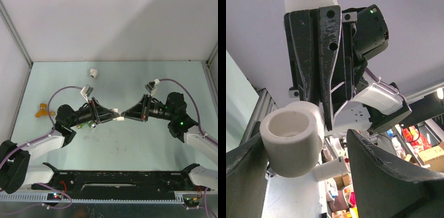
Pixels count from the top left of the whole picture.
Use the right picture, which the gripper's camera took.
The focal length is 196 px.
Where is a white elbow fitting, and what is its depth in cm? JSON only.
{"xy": [292, 145], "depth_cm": 10.4}
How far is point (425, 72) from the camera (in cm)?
78.9
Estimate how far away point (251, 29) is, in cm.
69.0
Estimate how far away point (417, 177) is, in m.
0.061
